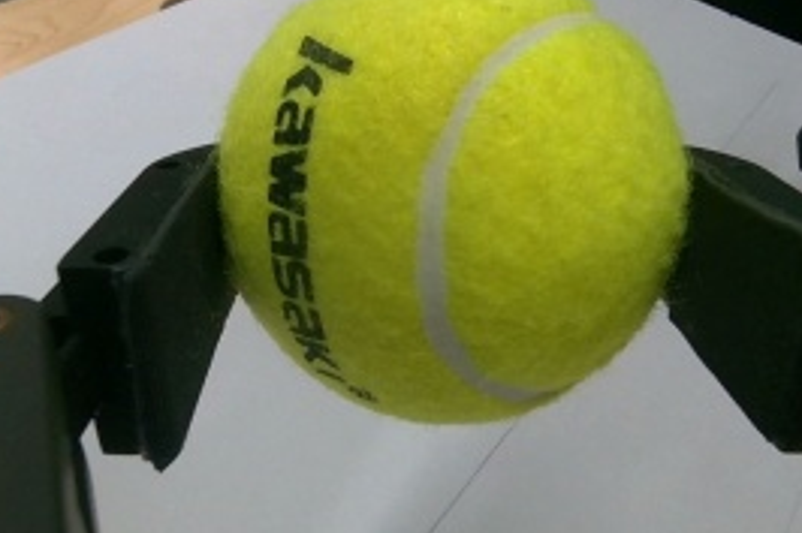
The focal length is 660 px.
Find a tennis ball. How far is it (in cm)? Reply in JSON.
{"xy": [453, 161], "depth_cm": 6.4}
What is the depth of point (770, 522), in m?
0.223
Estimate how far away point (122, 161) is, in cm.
30.0
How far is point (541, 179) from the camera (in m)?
0.065
